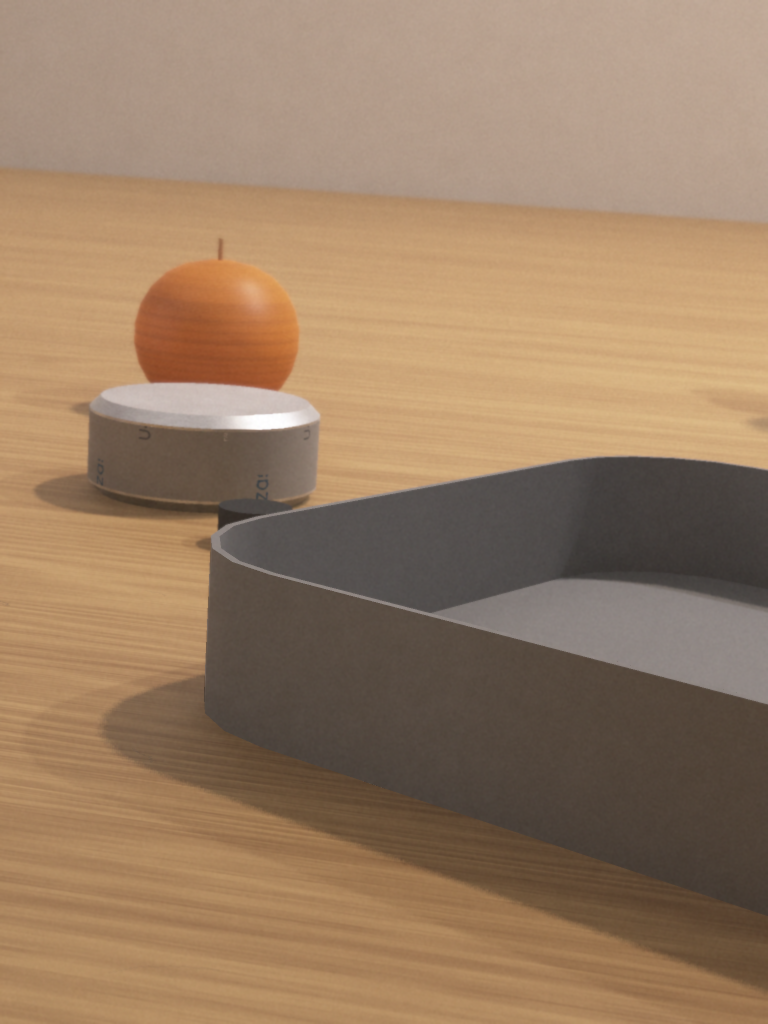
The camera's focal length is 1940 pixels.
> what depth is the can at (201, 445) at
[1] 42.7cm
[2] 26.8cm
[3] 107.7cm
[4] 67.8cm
[4] 67.8cm
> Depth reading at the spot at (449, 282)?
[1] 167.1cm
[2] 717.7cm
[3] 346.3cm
[1] 167.1cm
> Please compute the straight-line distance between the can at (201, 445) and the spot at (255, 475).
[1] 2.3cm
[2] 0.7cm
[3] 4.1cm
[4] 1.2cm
[1] 2.3cm
